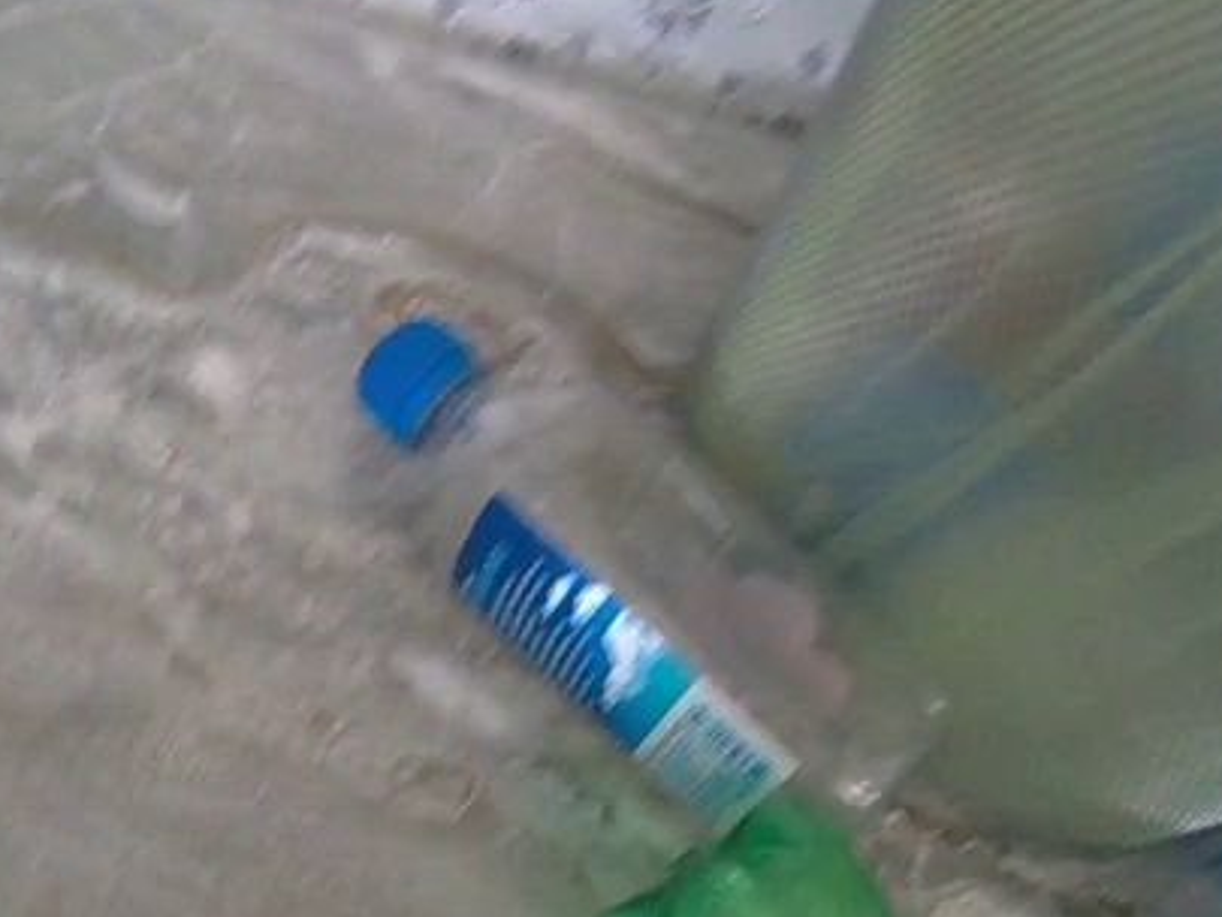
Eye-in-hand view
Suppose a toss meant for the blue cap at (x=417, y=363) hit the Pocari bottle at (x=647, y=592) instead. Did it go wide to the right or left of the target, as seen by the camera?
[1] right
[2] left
[1]
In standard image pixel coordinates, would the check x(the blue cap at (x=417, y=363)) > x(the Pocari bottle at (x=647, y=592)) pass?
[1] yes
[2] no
[2]
